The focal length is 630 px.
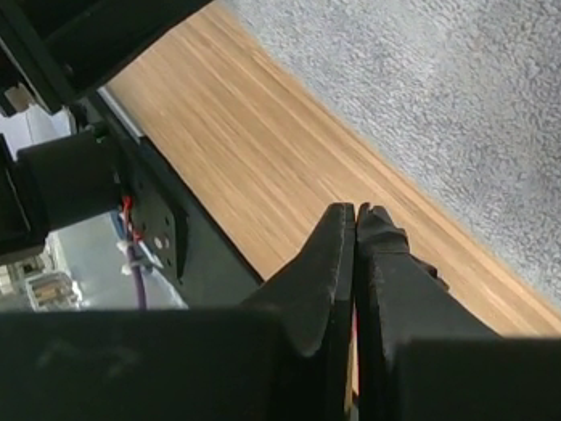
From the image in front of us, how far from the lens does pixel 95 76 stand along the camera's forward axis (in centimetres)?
23.3

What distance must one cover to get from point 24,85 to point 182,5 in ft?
0.22

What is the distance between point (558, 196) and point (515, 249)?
26 millimetres

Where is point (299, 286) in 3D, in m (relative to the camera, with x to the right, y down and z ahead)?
(0.003, 0.011, 0.095)

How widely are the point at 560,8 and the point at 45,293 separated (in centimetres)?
84.0

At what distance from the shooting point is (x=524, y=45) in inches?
5.96

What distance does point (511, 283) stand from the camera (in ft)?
0.63

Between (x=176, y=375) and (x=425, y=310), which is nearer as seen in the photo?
(x=176, y=375)

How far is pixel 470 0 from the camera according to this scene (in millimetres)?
161

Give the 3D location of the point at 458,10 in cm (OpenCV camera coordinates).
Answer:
(4.9, -5.5, 16.6)

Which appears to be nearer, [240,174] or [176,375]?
[176,375]

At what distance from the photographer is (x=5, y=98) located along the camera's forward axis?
218 millimetres

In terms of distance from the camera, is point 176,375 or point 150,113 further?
point 150,113

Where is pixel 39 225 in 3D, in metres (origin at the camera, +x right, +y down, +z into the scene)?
(-0.157, 0.009, 0.442)

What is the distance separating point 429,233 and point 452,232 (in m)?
0.01

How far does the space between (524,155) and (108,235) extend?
0.51 meters

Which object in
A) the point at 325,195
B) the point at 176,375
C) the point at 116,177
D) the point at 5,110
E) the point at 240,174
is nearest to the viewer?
the point at 176,375

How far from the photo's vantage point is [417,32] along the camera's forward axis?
0.598 feet

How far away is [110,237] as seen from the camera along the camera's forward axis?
615 mm

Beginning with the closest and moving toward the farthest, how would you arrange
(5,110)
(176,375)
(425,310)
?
1. (176,375)
2. (425,310)
3. (5,110)

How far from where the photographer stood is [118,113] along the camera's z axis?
470 millimetres

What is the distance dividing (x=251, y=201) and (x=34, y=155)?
0.642 ft

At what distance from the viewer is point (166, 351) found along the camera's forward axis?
0.117ft
